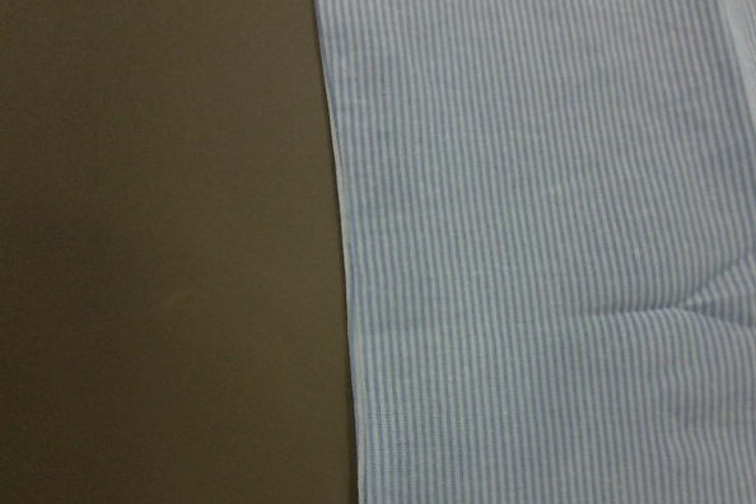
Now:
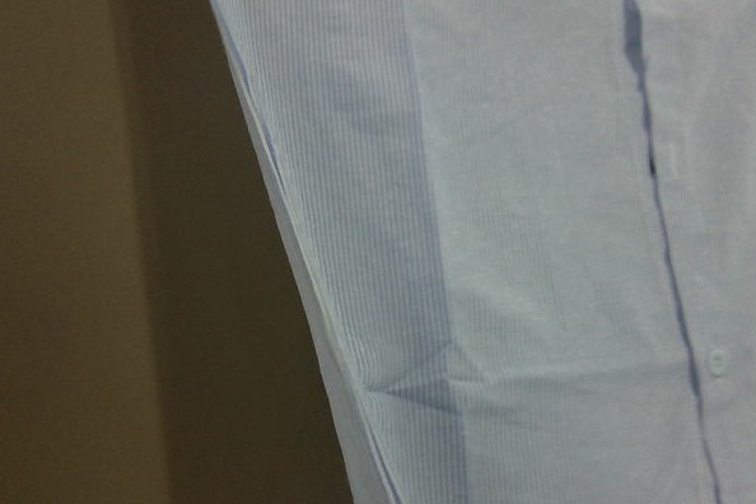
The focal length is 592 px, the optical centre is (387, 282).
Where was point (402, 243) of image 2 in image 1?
[691, 103]
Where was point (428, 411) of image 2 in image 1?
[747, 332]
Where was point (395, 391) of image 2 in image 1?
[696, 305]
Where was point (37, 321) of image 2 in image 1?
[234, 214]
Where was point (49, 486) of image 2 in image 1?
[263, 423]
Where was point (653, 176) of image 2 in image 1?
out of view
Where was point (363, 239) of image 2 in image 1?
[635, 101]
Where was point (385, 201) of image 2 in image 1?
[661, 48]
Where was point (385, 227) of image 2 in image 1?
[664, 82]
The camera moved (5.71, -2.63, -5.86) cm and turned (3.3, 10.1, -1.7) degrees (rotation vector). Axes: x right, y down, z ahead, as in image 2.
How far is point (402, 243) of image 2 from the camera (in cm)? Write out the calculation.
In image 1: (691, 103)
Lens distortion: small
Without the rotation = (691, 103) rotated by (-3.3, -10.1, 1.7) degrees = (570, 158)
Disparity in x = 570 - 402 = 168 px
Pixels from centre = 570 - 387 = 183 px
Depth = (focal length * move right - pixels from centre * move ahead) / disparity = (592 * 5.71 - 183 * (-5.86)) / 168 = (3380.32 - (-1072.38)) / 168 = 4452.7 / 168 = 26.5 cm
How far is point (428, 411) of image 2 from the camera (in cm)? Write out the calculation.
In image 1: (747, 332)
Lens distortion: small
Without the rotation = (747, 332) rotated by (-3.3, -10.1, 1.7) degrees = (617, 369)
Disparity in x = 617 - 428 = 189 px
Pixels from centre = 617 - 387 = 230 px
Depth = (focal length * move right - pixels from centre * move ahead) / disparity = (592 * 5.71 - 230 * (-5.86)) / 189 = (3380.32 - (-1347.8)) / 189 = 4728.12 / 189 = 25.0 cm
